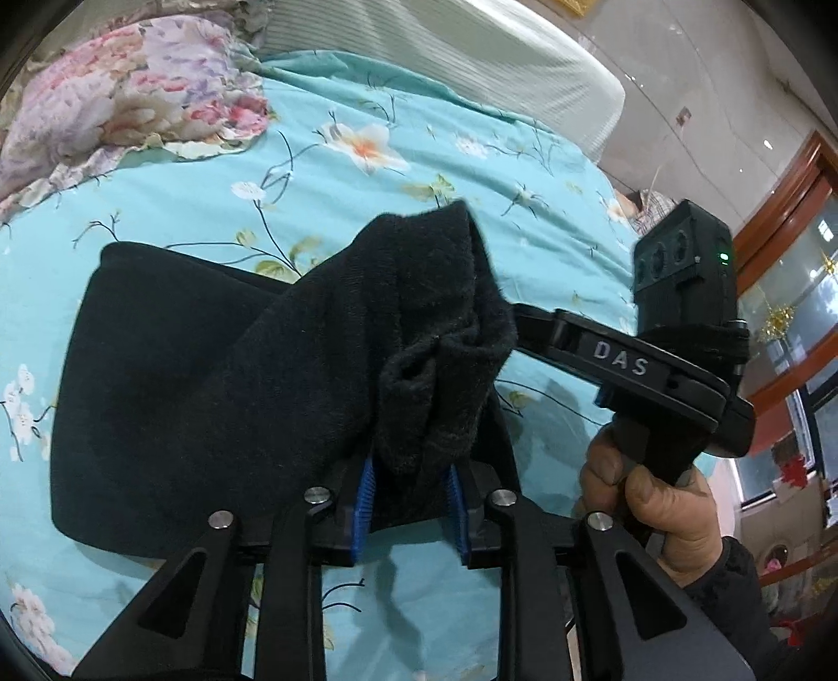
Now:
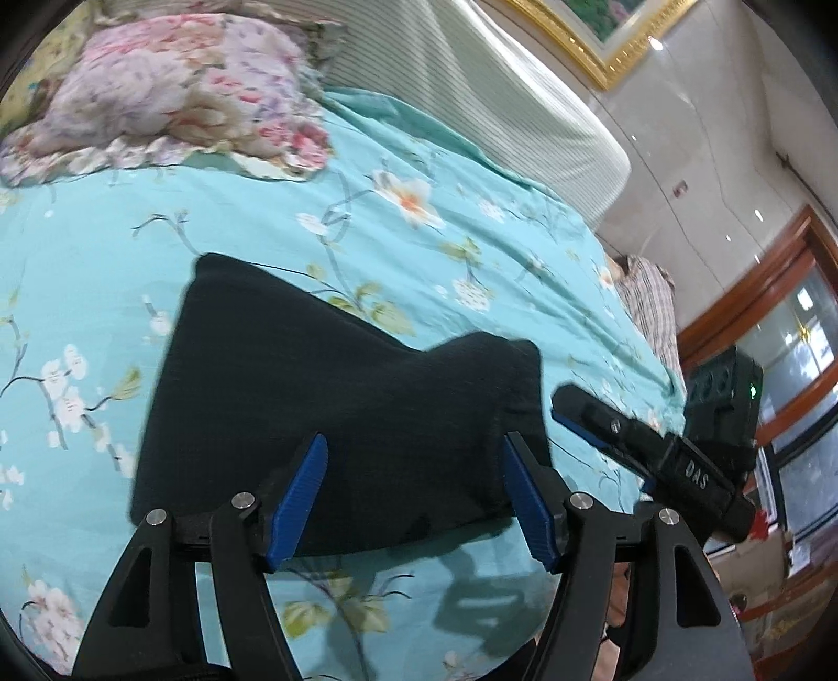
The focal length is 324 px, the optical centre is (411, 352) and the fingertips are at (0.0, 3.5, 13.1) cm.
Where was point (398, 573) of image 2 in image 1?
[343, 582]
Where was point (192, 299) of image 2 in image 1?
[89, 290]
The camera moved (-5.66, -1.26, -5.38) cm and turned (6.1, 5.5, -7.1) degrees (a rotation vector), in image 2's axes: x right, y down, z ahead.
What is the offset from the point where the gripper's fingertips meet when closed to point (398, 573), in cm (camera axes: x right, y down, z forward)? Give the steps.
Match in image 1: (343, 582)
Lens distortion: too large to triangulate
Depth by eye ≈ 17.3 cm
Right of the camera ≈ -0.9 cm
Down from the camera ≈ 14.3 cm
From the fingertips = (right, down, depth) - fingertips = (-0.9, 14.3, 17.3) - (0.0, 3.5, 13.1) = (-0.9, 10.8, 4.2) cm
Between the fingers? no
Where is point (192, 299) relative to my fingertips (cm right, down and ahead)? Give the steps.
Match in image 1: (89, 290)
Lens distortion: too large to triangulate
Depth by eye ≈ 14.6 cm
Right of the camera ≈ -12.0 cm
Down from the camera ≈ -2.9 cm
From the fingertips = (right, down, depth) - fingertips = (-12.0, -2.9, 14.6) - (0.0, 3.5, 13.1) = (-12.0, -6.4, 1.5) cm
Between the fingers? no
